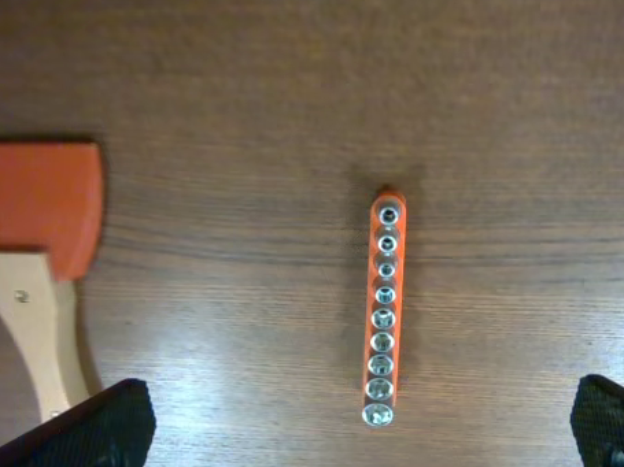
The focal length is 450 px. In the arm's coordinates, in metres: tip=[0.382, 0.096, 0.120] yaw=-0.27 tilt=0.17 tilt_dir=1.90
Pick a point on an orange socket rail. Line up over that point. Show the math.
Orange socket rail: pixel (387, 233)
Going straight down, the gripper lands at: (387, 243)
Gap right in the picture ≈ 0.000 m
Gap up in the picture ≈ 0.004 m
Picture right, in the arm's axes = (cos(yaw), sin(yaw)) = (cos(-0.27), sin(-0.27)) = (0.964, -0.267)
Picture up, in the arm's axes = (-sin(yaw), cos(yaw)) = (0.267, 0.964)
Move = gap right × picture right + gap up × picture up = 0.000 × (0.964, -0.267) + 0.004 × (0.267, 0.964) = (0.001, 0.004) m
Goal = tip + move = (0.382, 0.096) + (0.001, 0.004) = (0.383, 0.100) m
Length of the move = √(0.001² + 0.004²) = 0.004 m
Lined up before moving (within 0.02 m)? 0.004 < 0.02, so yes
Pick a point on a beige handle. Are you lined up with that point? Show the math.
Beige handle: pixel (33, 299)
Going straight down, the gripper lands at: (387, 243)
Gap right in the picture ≈ -0.181 m
Gap up in the picture ≈ -0.038 m
Picture right, in the arm's axes = (cos(yaw), sin(yaw)) = (cos(-0.27), sin(-0.27)) = (0.964, -0.267)
Picture up, in the arm's axes = (-sin(yaw), cos(yaw)) = (0.267, 0.964)
Move = gap right × picture right + gap up × picture up = -0.181 × (0.964, -0.267) + (-0.038) × (0.267, 0.964) = (-0.185, 0.012) m
Goal = tip + move = (0.382, 0.096) + (-0.185, 0.012) = (0.197, 0.108) m
Length of the move = √((-0.185)² + 0.012²) = 0.185 m
Lined up (within 0.02 m)? 0.185 ≥ 0.02, so no
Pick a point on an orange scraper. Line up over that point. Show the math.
Orange scraper: pixel (13, 192)
Going straight down, the gripper lands at: (387, 243)
Gap right in the picture ≈ -0.184 m
Gap up in the picture ≈ 0.017 m
Picture right, in the arm's axes = (cos(yaw), sin(yaw)) = (cos(-0.27), sin(-0.27)) = (0.964, -0.267)
Picture up, in the arm's axes = (-sin(yaw), cos(yaw)) = (0.267, 0.964)
Move = gap right × picture right + gap up × picture up = -0.184 × (0.964, -0.267) + 0.017 × (0.267, 0.964) = (-0.173, 0.066) m
Goal = tip + move = (0.382, 0.096) + (-0.173, 0.066) = (0.209, 0.162) m
Length of the move = √((-0.173)² + 0.066²) = 0.185 m
Lined up before moving (within 0.02 m)? 0.185 ≥ 0.02, so no
